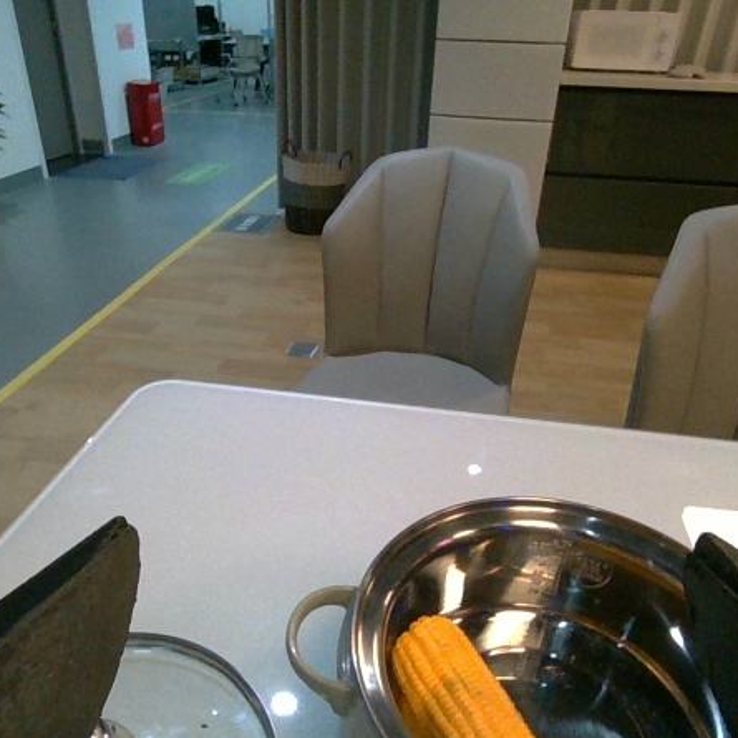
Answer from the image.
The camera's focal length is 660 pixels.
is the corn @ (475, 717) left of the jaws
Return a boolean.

false

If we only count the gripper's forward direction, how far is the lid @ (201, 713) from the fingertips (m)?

0.211 m

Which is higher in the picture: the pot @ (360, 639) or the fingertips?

the fingertips

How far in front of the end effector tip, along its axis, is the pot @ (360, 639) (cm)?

17.0 cm

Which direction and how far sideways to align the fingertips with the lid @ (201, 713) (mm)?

left by 111 mm

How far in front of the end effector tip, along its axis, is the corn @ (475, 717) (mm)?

139 mm

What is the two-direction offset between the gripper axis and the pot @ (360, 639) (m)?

left by 0.003 m, then down by 0.218 m

